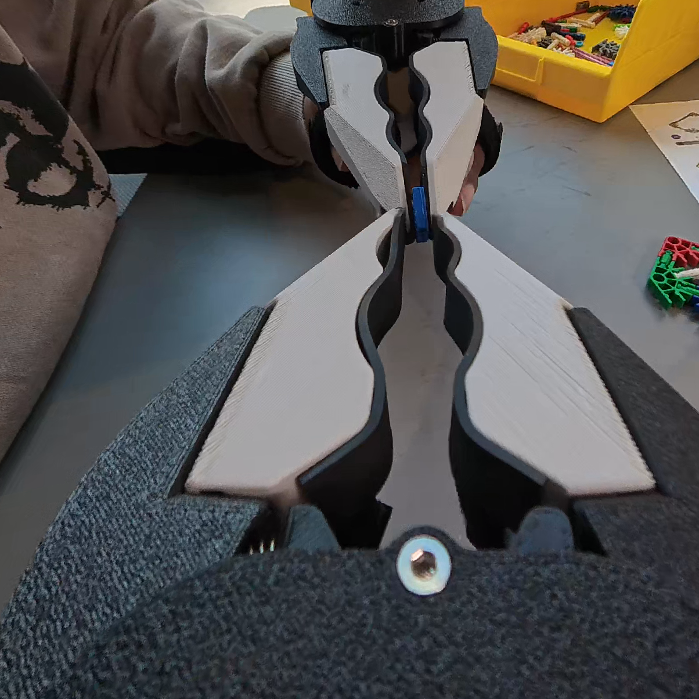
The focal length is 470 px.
Query: camera to the spot at [698, 226] distance pls
(Unit: m) Leave out the unit.
Result: 0.264
Query: Which object lies further away from the lens, the spot at [624, 310] or the spot at [372, 402]?
Result: spot at [624, 310]
Query: Is the spot at [61, 284] farther from the camera than the spot at [386, 323]? (Y/N)
Result: Y.
Query: What distance separates the spot at [624, 310] from the spot at [376, 429] in m? Leave out the unit.
Result: 0.222
Query: In terms of distance to the camera, which is greater: the spot at [266, 297] or the spot at [376, 429]?
Result: spot at [266, 297]
Query: In the actual world, the spot at [372, 402] is how far from the spot at [266, 297] in m? Leave out the unit.
Result: 0.221
